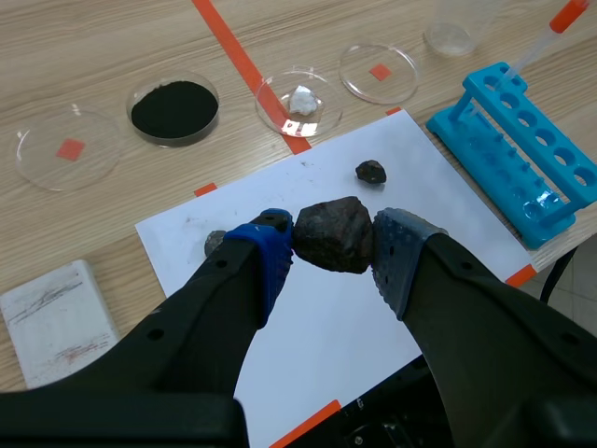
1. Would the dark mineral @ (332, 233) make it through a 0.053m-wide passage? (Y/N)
Y.
